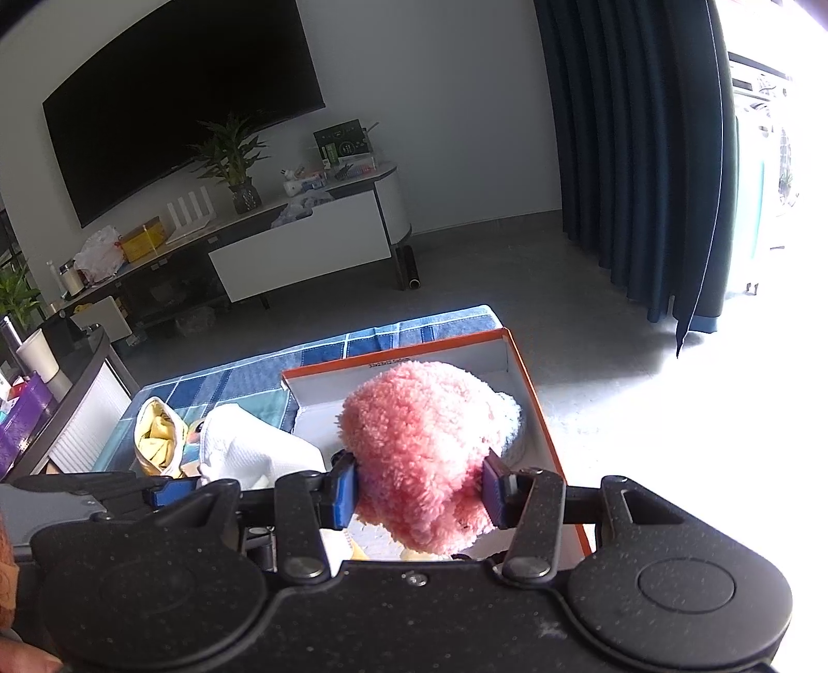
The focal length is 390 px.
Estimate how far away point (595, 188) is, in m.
1.137
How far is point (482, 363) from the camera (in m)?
0.365
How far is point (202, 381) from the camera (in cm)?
49.9
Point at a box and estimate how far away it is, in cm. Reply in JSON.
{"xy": [533, 409], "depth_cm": 27.3}
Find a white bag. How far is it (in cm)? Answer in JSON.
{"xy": [249, 448], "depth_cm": 18.9}
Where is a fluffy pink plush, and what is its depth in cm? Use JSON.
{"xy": [419, 440], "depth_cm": 11.2}
